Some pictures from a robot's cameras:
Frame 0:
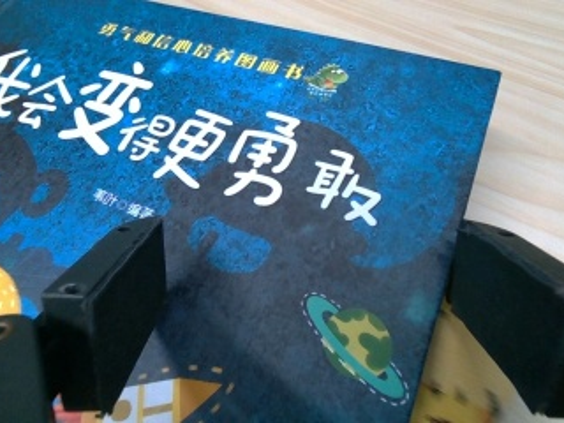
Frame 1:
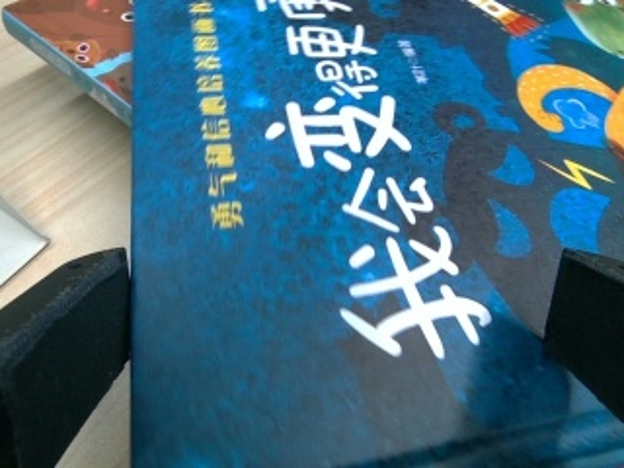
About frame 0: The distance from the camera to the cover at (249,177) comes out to 0.104 m.
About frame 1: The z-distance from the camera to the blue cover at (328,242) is 0.091 m.
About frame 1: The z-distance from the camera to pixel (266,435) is 0.070 m.
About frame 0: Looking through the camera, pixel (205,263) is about 0.093 m away.
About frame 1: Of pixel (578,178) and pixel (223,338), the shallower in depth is pixel (223,338).
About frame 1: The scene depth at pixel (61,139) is 0.160 m.
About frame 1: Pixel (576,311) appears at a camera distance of 0.079 m.
